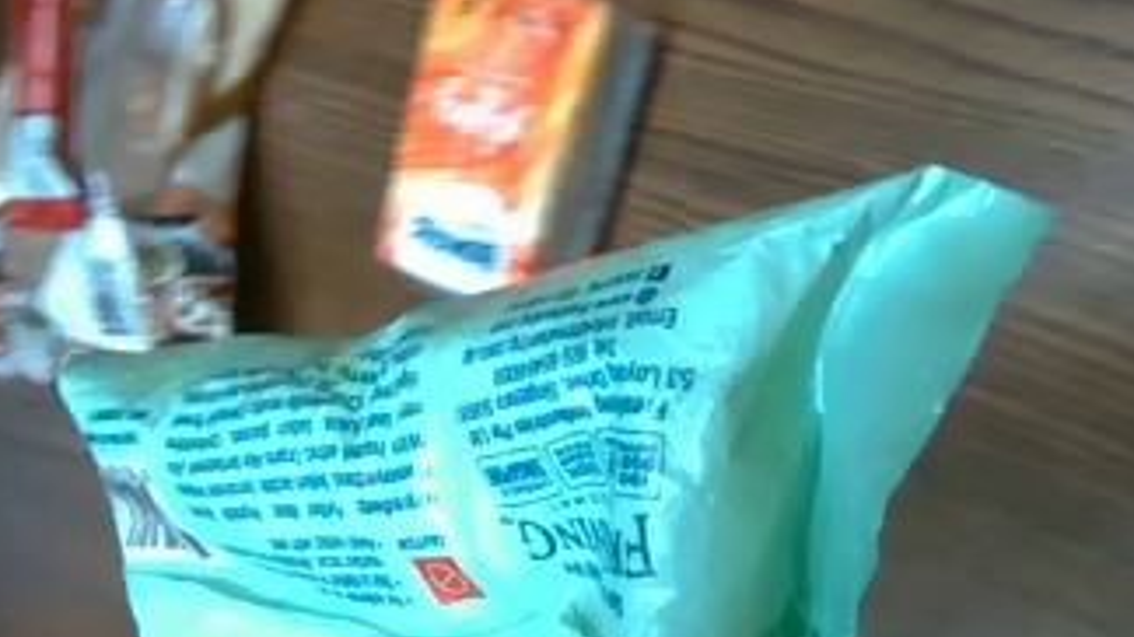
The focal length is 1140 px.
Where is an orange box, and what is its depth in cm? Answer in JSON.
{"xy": [526, 92], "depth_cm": 25.4}
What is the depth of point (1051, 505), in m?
0.23
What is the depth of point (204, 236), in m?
0.32
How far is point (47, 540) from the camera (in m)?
0.40
